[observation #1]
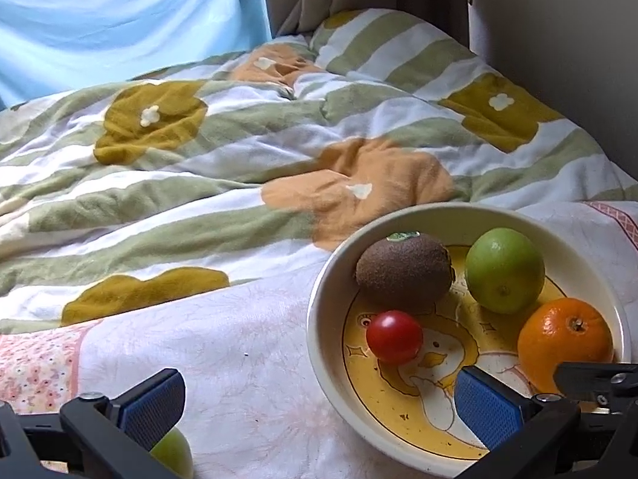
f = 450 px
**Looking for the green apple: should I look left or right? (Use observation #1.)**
Right

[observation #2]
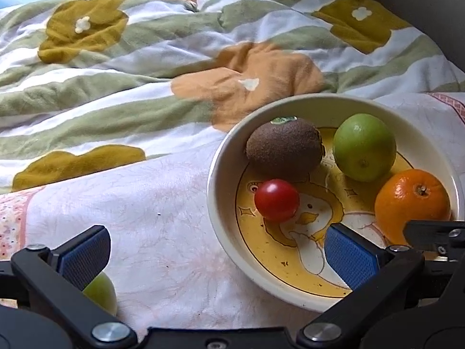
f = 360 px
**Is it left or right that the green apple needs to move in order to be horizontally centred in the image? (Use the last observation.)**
Left

